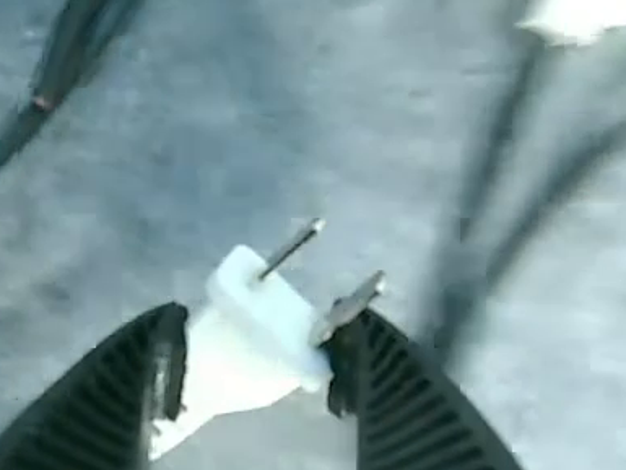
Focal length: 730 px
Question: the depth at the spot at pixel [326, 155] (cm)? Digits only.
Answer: 19.3

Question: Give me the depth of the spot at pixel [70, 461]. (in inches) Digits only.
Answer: 3.6

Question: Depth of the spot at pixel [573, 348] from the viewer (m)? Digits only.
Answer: 0.205

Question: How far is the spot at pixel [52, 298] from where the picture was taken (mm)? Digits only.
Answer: 202

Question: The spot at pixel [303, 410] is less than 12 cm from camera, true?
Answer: No

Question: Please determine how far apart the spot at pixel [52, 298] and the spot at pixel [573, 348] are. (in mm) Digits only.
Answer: 143

